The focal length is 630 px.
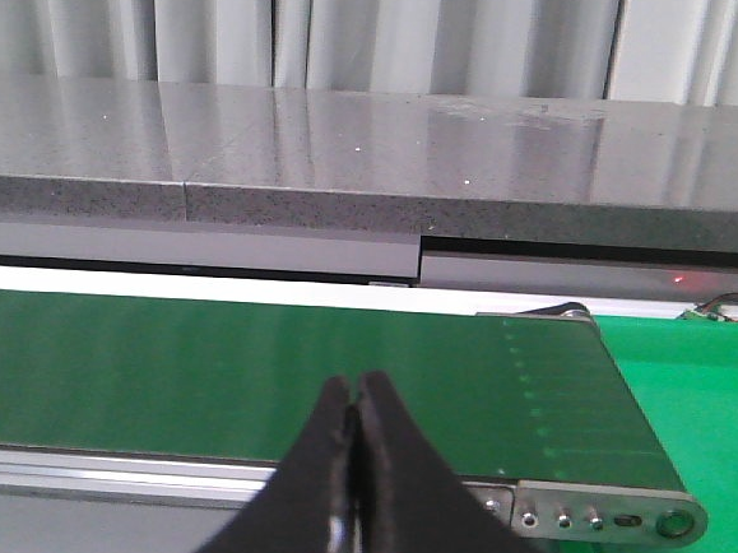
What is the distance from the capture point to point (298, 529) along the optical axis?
68 millimetres

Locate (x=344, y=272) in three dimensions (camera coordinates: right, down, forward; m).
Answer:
(-0.024, -0.004, 0.613)

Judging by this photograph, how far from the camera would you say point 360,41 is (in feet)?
3.711

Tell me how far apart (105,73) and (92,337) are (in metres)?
0.967

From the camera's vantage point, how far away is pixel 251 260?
1.999ft

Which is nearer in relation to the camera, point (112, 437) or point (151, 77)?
point (112, 437)

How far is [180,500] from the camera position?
29.6cm

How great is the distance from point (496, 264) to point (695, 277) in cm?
18.2

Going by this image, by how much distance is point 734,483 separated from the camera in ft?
1.253

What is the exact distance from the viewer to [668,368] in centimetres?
49.1

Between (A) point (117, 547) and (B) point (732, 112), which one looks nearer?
(A) point (117, 547)

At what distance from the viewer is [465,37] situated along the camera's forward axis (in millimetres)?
1130

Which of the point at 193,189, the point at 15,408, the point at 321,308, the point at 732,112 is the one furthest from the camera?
the point at 732,112

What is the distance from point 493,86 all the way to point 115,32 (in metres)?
0.696

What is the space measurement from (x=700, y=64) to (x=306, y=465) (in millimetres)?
1214

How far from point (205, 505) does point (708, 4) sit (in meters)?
1.114

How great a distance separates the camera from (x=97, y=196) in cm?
57.7

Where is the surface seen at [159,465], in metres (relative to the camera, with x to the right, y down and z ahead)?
(-0.094, 0.085, 0.286)

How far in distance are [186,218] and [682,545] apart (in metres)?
0.462

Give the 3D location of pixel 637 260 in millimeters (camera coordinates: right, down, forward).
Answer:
(252, -15, 599)

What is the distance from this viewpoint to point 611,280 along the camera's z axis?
1.986 ft

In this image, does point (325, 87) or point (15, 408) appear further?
point (325, 87)

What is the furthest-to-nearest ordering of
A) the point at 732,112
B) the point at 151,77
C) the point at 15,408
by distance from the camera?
the point at 151,77
the point at 732,112
the point at 15,408
